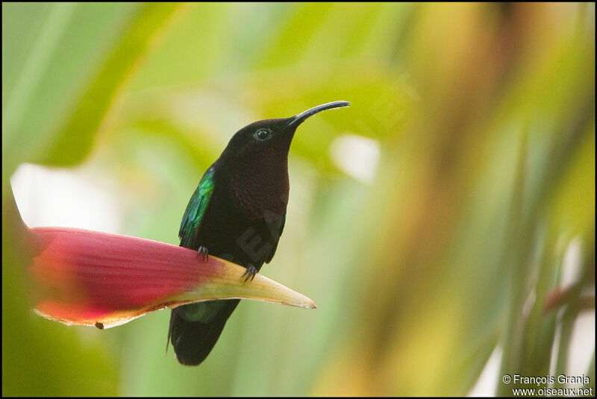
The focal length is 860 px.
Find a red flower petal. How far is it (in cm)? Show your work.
Position in the image: (133, 277)
Endpoints: (30, 270), (314, 303)
Size in the image = √((314 − 30)² + (303 − 270)²) = 286 px
Actual size ≈ 10.7 cm
Distance from the camera = focal length × actual size ÷ size in the image = 860 × 10.7 ÷ 286 = 32.2 cm
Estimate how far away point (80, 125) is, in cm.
45.2
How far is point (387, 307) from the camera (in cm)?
42.3
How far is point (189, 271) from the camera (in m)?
0.322
